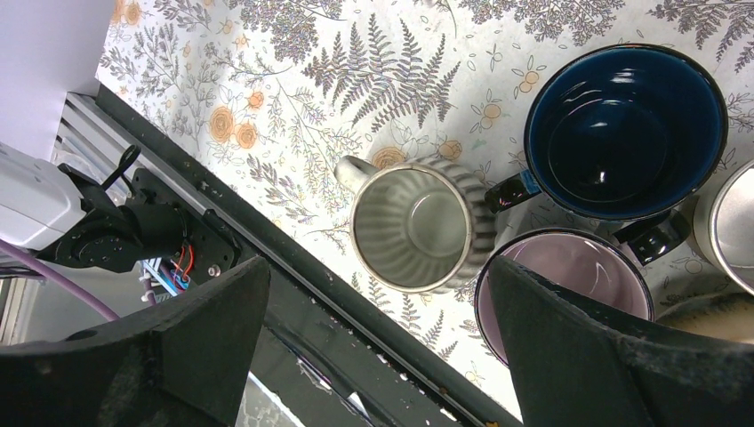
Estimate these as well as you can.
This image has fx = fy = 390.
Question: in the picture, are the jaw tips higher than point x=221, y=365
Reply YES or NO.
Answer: YES

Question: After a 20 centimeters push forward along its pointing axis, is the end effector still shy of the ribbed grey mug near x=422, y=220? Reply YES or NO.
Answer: NO

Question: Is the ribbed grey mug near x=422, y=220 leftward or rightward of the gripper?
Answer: right

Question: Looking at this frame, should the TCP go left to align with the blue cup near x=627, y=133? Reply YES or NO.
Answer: NO

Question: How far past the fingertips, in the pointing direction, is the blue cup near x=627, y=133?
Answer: 12.6 centimeters

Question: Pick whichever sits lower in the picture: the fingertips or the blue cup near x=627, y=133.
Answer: the fingertips

